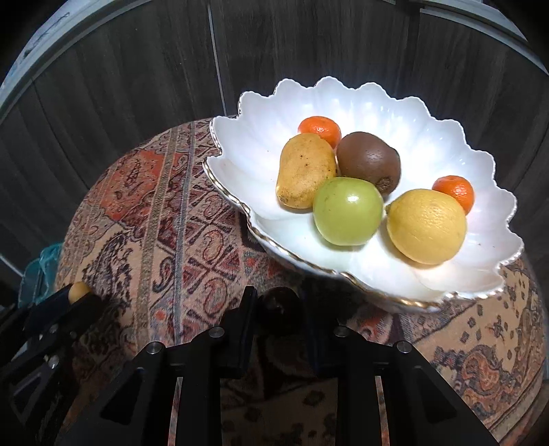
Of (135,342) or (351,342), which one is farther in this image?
(135,342)

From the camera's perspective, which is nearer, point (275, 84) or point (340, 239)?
point (340, 239)

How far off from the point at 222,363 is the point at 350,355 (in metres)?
0.045

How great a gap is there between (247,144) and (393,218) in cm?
13.1

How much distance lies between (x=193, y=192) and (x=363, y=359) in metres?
0.194

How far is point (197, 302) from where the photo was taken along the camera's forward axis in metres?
0.134

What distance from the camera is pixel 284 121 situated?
0.207 metres

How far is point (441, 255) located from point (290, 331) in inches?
4.23

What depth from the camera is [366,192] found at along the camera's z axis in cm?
11.9

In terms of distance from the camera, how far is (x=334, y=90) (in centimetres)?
21.7

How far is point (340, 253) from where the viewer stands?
0.144 meters

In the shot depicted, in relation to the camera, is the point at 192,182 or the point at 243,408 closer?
the point at 243,408

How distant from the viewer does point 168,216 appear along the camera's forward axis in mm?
177

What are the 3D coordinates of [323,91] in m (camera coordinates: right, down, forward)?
(0.057, -0.181, 0.217)

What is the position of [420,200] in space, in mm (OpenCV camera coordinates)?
(90, -23, 111)

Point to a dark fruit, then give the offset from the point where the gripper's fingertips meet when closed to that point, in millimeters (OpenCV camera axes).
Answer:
(279, 305), offset (0, -2, -28)

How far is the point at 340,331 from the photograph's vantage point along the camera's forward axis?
76mm

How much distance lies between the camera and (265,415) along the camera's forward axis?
0.301ft

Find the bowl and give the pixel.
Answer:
[394, 289]
